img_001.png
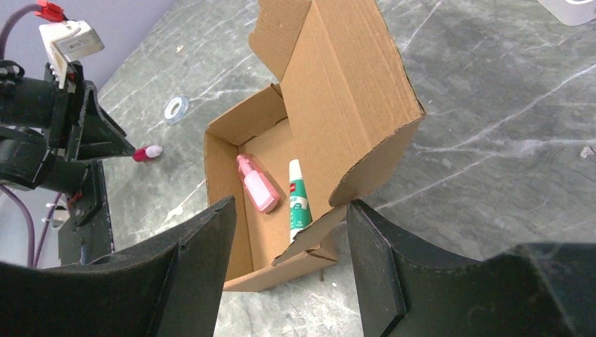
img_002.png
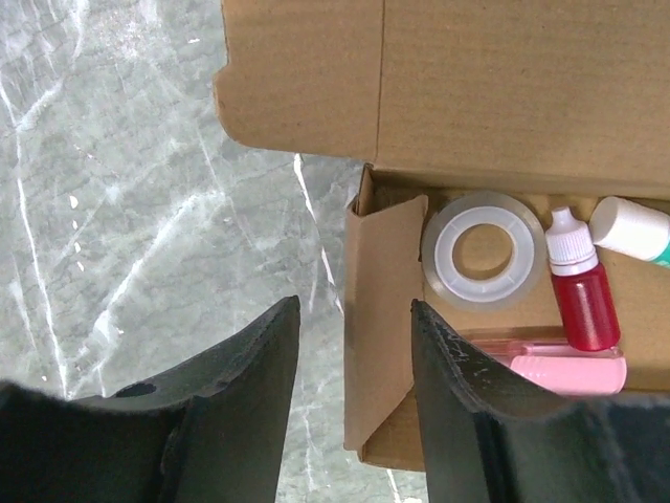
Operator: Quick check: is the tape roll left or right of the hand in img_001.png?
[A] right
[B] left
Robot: B
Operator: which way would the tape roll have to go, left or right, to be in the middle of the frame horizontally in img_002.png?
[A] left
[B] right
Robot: A
